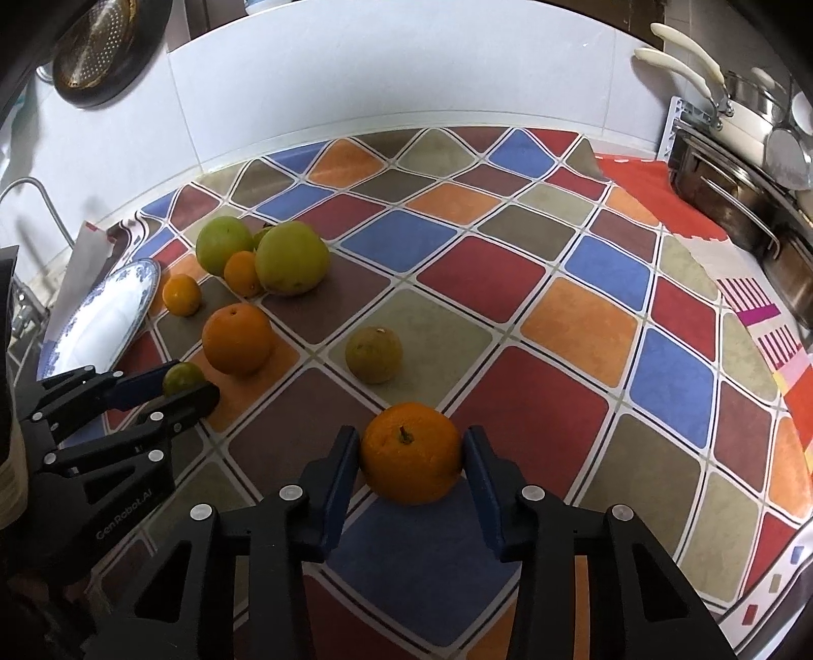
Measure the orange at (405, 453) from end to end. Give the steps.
Actual size ≈ 3.6 cm
Edge pixels: (360, 453), (461, 453)
Size in pixels = 461 - 360 = 101 px
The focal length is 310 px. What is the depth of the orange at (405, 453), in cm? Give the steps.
Depth = focal length * actual size / size in pixels = 310 * 3.6 / 101 = 11.0 cm
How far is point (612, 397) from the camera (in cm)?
14.4
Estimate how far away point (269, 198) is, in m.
0.31
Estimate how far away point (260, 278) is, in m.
0.18
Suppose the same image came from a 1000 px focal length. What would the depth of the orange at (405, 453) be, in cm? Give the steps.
Depth = focal length * actual size / size in pixels = 1000 * 3.6 / 101 = 35.6 cm
